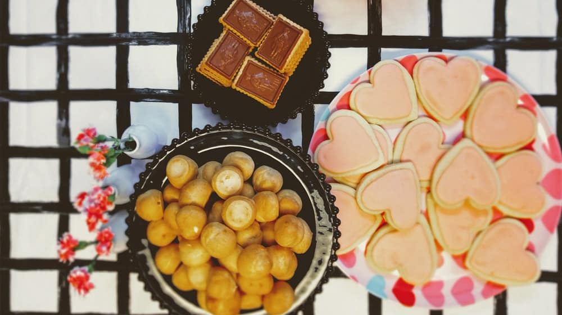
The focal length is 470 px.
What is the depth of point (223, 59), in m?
0.554
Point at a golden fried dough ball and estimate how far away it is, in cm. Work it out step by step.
Pixel: (218, 239)
Edges: (205, 225), (230, 253)
Size in the image = √((230 - 205)² + (253 - 225)²) = 38 px
Real size ≈ 3.8 cm
Distance = focal length × real size / size in the image = 470 × 3.8 / 38 = 47.0 cm
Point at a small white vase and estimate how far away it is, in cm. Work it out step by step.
Pixel: (124, 180)
Edges: (114, 201), (139, 160)
Size in the image = √((139 - 114)² + (201 - 160)²) = 48 px
Real size ≈ 5.7 cm
Distance = focal length × real size / size in the image = 470 × 5.7 / 48 = 55.8 cm
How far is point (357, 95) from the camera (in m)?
0.578
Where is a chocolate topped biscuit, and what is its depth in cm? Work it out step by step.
Pixel: (284, 45)
Edges: (273, 67), (294, 23)
Size in the image = √((294 - 273)² + (67 - 23)²) = 49 px
Real size ≈ 5.9 cm
Distance = focal length × real size / size in the image = 470 × 5.9 / 49 = 56.6 cm
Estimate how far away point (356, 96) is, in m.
0.578
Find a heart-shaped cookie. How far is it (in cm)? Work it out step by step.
Pixel: (499, 120)
Edges: (478, 93), (522, 147)
Size in the image = √((522 - 478)² + (147 - 93)²) = 70 px
Real size ≈ 8.7 cm
Distance = focal length × real size / size in the image = 470 × 8.7 / 70 = 58.4 cm
